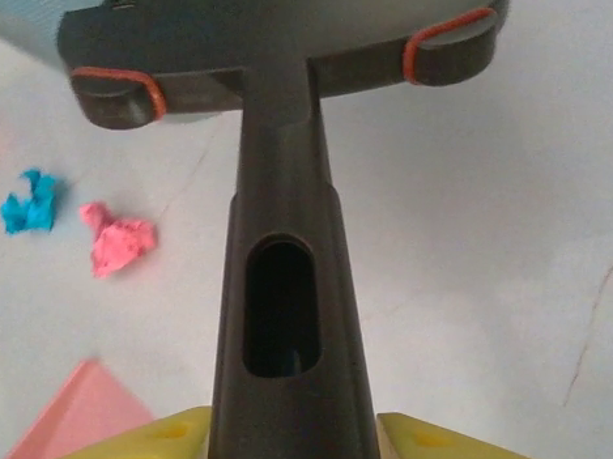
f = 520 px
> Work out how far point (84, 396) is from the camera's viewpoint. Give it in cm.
approximately 34.8 cm
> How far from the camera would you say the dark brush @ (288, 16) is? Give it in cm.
approximately 15.1 cm
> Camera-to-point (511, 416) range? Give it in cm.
approximately 22.3 cm
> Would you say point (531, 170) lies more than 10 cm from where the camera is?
yes
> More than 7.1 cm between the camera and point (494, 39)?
yes
